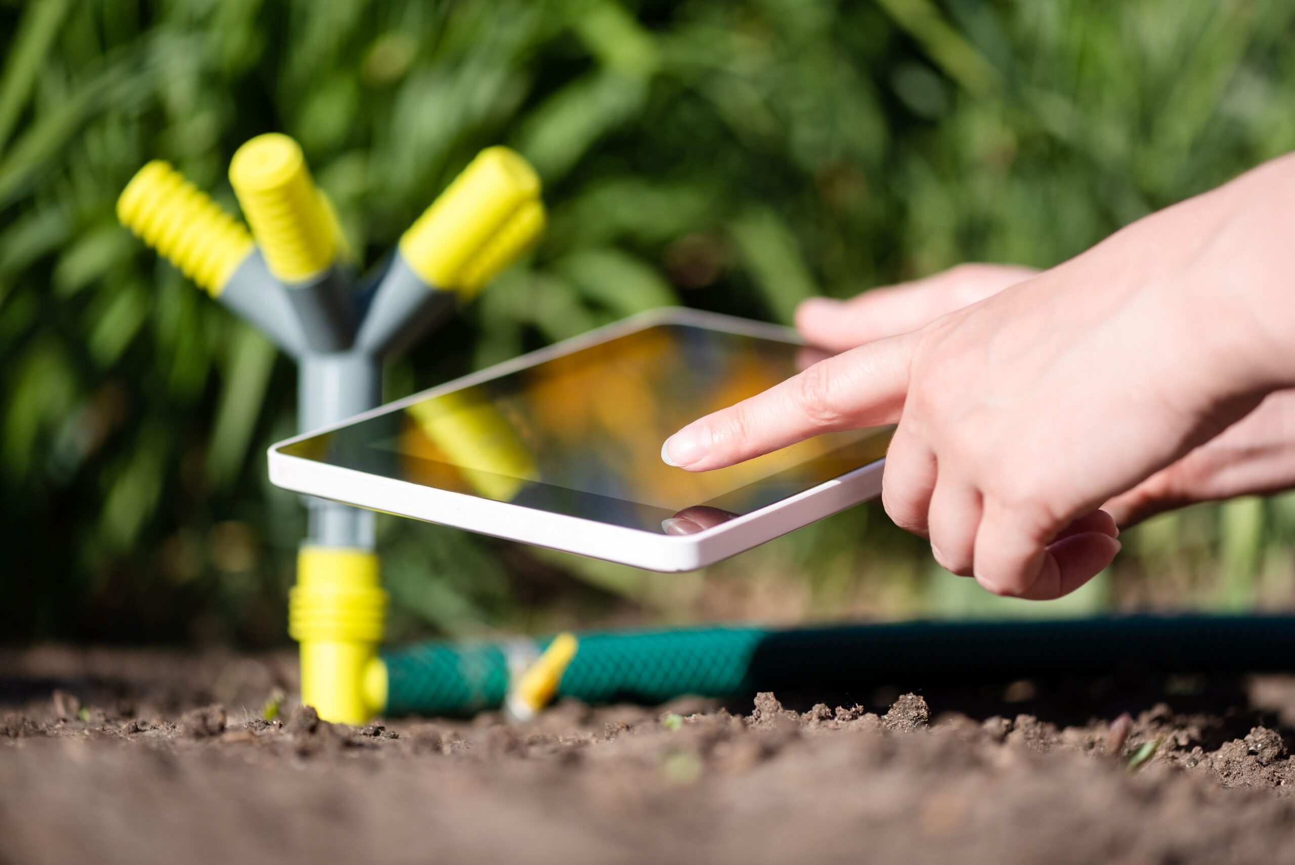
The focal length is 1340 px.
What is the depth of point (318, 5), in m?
0.640
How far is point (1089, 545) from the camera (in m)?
0.394
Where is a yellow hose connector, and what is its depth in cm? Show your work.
Location: (340, 632)
Endpoints: (332, 546), (347, 723)
Size in the image = sqrt((347 - 332)^2 + (723 - 546)^2) = 178 px
True size ≈ 5.6 cm
Distance = focal length * true size / size in the image = 1340 * 5.6 / 178 = 42.2 cm
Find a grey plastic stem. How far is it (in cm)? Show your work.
Location: (325, 408)
Endpoints: (336, 354), (338, 545)
Size in the image = sqrt((338 - 336)^2 + (545 - 354)^2) = 191 px
True size ≈ 6.3 cm
Distance = focal length * true size / size in the image = 1340 * 6.3 / 191 = 44.2 cm
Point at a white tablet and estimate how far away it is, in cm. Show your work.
Location: (596, 448)
Endpoints: (269, 458), (886, 438)
Size in the image = sqrt((886 - 269)^2 + (458 - 438)^2) = 617 px
True size ≈ 18.8 cm
Distance = focal length * true size / size in the image = 1340 * 18.8 / 617 = 40.8 cm
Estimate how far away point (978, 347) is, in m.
0.340
